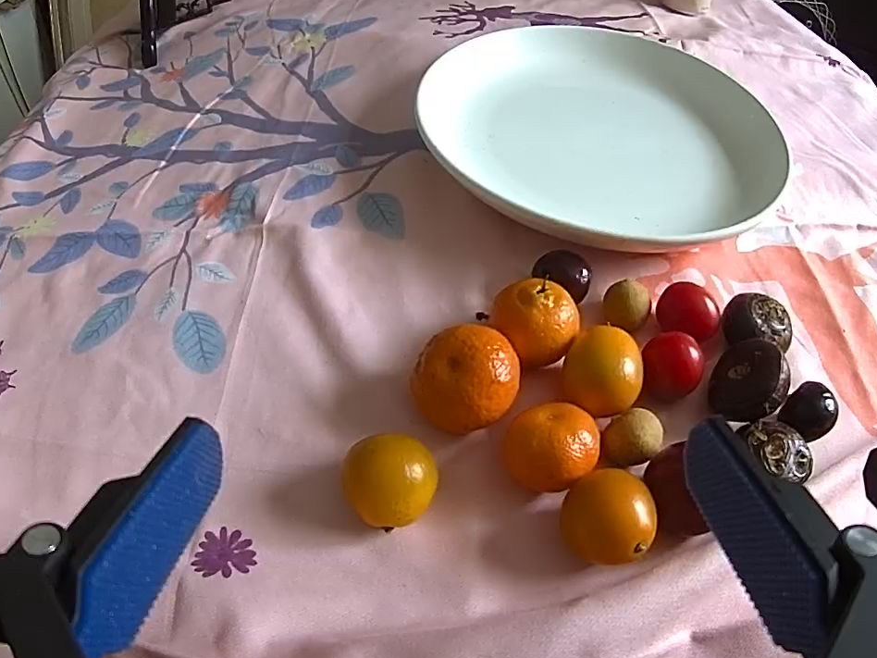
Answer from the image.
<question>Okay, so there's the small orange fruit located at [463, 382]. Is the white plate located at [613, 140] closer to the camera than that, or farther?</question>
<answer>farther</answer>
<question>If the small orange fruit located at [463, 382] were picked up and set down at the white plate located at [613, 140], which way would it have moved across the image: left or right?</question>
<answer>right</answer>
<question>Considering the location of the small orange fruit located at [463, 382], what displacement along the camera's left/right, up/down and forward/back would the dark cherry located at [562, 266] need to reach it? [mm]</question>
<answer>left by 49, down by 44, back by 59</answer>
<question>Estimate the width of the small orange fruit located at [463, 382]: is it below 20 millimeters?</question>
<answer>no</answer>
